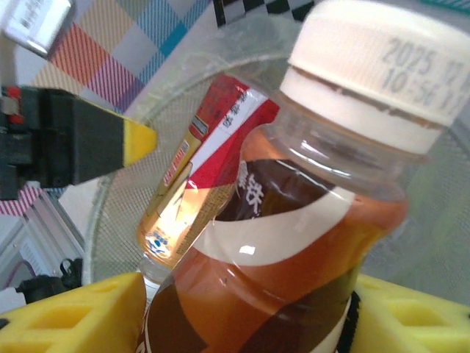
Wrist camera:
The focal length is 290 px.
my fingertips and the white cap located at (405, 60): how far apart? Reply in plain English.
Measured from the fingertips, the white cap located at (405, 60) is 7.6 cm away.
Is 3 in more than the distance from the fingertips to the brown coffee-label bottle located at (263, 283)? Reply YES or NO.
YES
